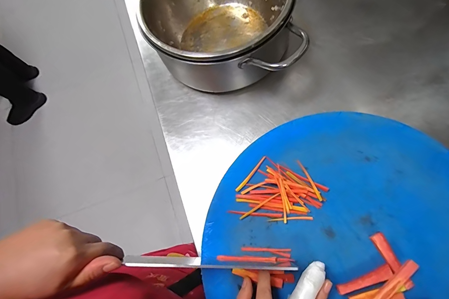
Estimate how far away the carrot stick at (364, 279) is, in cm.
32.4
